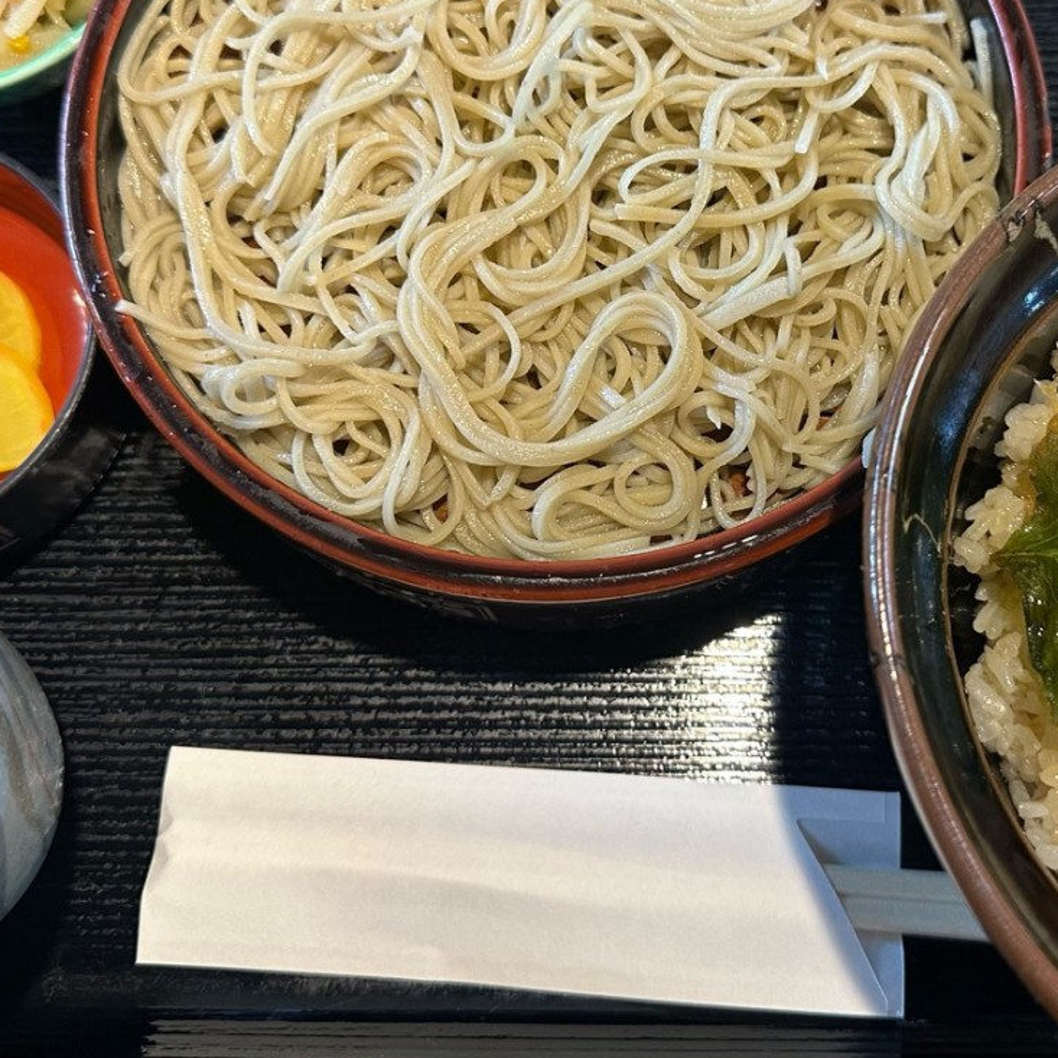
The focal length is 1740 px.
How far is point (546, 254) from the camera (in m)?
0.36
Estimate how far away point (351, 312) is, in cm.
35.4
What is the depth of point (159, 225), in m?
0.35
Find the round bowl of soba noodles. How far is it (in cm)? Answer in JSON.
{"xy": [543, 156], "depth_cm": 35.8}
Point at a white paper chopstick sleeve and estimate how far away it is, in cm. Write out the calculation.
Pixel: (516, 884)
Edges: (155, 853), (894, 943)
Size in the image = √((894 - 155)² + (943 - 853)²) = 744 px
Physical size ≈ 14.1 cm
Depth = focal length · physical size / size in the image = 1740 · 14.1 / 744 = 33.0 cm
